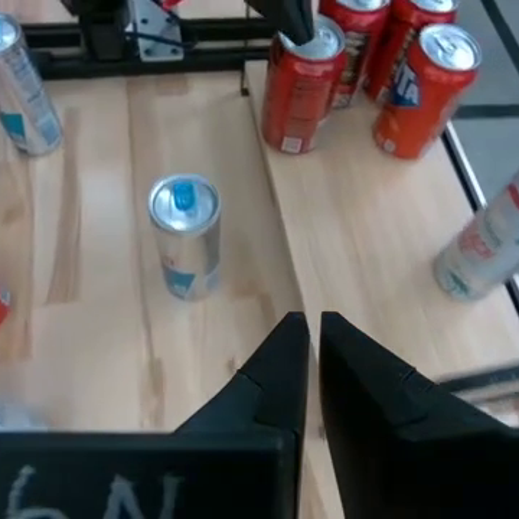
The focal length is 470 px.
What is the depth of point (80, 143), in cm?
50.8
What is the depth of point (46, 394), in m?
0.393
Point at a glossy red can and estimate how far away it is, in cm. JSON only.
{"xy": [304, 65], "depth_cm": 38.0}
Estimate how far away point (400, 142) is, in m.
0.466
